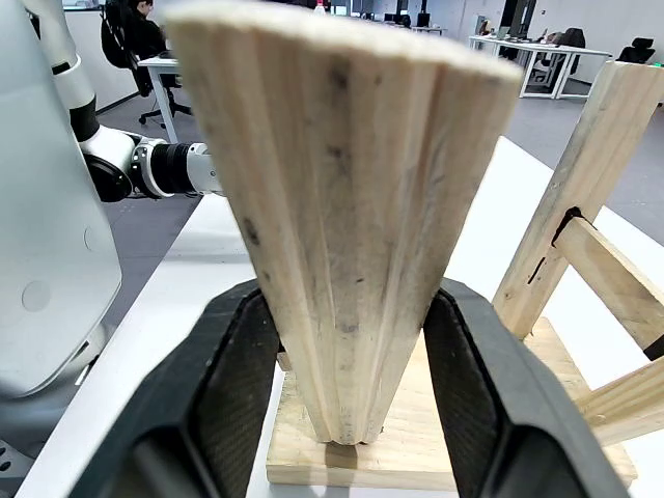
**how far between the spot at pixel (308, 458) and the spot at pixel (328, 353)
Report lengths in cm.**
14.2 centimeters

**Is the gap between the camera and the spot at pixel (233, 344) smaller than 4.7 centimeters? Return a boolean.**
false

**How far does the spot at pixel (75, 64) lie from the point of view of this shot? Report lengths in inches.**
11.3 inches

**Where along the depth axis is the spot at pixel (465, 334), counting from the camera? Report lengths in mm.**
64 millimeters

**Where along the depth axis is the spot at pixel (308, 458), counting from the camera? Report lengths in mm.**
195 millimeters

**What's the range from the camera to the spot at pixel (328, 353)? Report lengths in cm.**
9.0 centimeters

